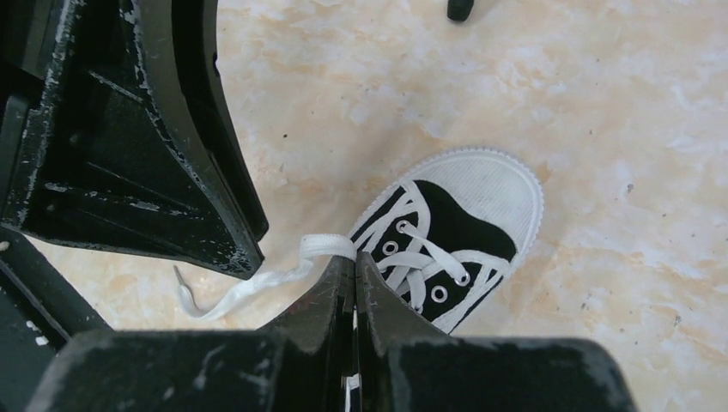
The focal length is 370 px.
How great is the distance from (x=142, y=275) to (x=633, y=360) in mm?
345

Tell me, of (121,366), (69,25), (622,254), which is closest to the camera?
(121,366)

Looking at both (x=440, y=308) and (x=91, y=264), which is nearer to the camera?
(x=440, y=308)

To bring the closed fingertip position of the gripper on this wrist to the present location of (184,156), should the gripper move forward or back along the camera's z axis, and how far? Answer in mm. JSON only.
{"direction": "back", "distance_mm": 35}

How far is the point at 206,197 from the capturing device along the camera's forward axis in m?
0.131

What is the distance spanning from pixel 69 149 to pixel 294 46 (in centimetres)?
22.5

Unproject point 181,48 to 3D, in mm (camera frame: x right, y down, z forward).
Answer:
(-63, -55, 126)

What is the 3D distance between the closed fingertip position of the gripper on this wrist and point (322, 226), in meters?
0.125

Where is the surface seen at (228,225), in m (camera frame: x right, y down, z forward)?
(-0.051, 0.006, 0.139)

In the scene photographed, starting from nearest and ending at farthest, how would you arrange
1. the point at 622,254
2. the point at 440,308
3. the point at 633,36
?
the point at 440,308
the point at 622,254
the point at 633,36

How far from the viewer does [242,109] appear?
0.988ft

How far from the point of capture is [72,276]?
0.978 feet

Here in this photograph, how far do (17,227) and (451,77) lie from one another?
259 millimetres

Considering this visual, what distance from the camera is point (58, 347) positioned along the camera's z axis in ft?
0.944

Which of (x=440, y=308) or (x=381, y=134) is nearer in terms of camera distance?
(x=440, y=308)

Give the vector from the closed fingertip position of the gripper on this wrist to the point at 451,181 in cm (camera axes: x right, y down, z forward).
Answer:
(5.6, -3.6, 7.0)

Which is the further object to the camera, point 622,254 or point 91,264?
point 91,264

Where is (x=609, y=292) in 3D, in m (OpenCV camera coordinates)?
(0.154, 0.053, 0.231)

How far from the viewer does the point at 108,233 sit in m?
0.131

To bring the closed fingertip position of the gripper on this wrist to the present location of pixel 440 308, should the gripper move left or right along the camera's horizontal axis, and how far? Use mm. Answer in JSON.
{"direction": "right", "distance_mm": 44}

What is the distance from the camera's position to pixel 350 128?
282mm

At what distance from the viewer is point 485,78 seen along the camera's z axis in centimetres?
27.2

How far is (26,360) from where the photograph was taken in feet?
0.942

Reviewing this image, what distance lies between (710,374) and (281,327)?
0.268m

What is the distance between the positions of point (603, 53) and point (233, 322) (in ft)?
1.074

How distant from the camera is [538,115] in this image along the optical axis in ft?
0.852

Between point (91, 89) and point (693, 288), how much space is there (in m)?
0.314
